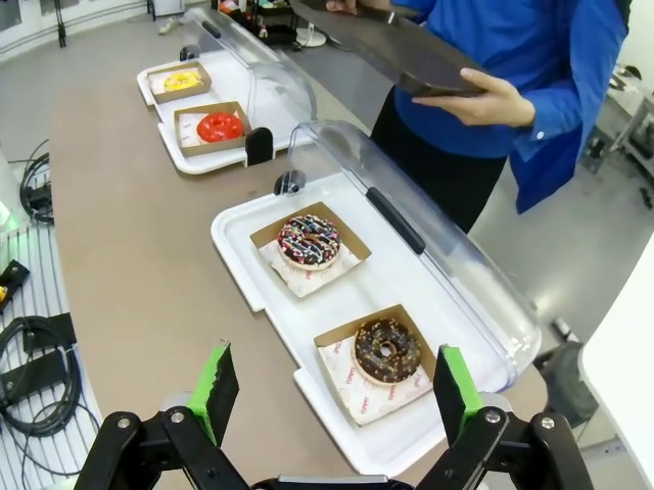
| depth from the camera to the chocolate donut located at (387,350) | 18.8 in |
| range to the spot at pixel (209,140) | 26.3 in |
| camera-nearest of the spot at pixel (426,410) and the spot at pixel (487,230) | the spot at pixel (426,410) |
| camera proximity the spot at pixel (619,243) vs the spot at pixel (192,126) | the spot at pixel (192,126) |
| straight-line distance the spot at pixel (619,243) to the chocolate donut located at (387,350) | 112.1 in |
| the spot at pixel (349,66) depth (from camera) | 112.5 in |
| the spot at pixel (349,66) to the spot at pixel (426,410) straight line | 117.7 in |
